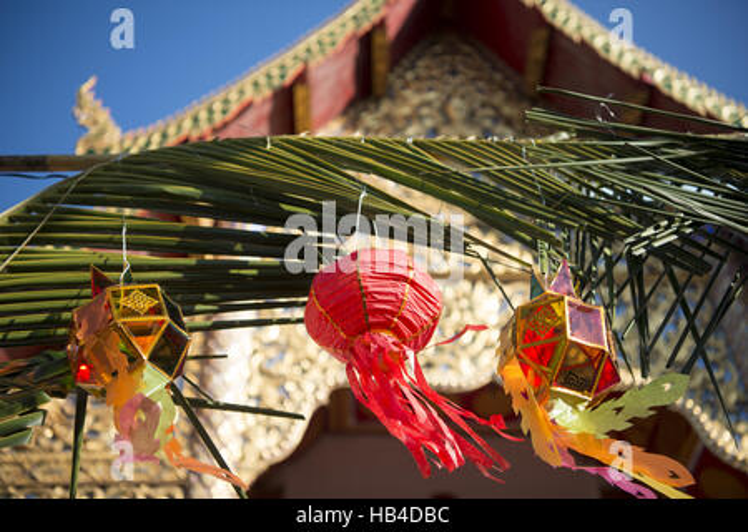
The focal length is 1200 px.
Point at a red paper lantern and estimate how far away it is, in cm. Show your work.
Location: (386, 348)
Edge pixels: (339, 260), (489, 476)
Span in the image = √((489 − 339)² + (476 − 260)²) = 263 px
True span ≈ 46.8 cm
Distance = focal length × true span / span in the image = 1200 × 46.8 / 263 = 213.5 cm
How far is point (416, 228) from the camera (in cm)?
228.1
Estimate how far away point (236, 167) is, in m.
2.243
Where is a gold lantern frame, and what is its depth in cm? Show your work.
Location: (130, 333)
Edge pixels: (68, 358), (182, 315)
Span in the image = √((182 − 68)² + (358 − 315)²) = 122 px
True span ≈ 20.2 cm
Distance = focal length × true span / span in the image = 1200 × 20.2 / 122 = 198.7 cm
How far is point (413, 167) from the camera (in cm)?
228.9
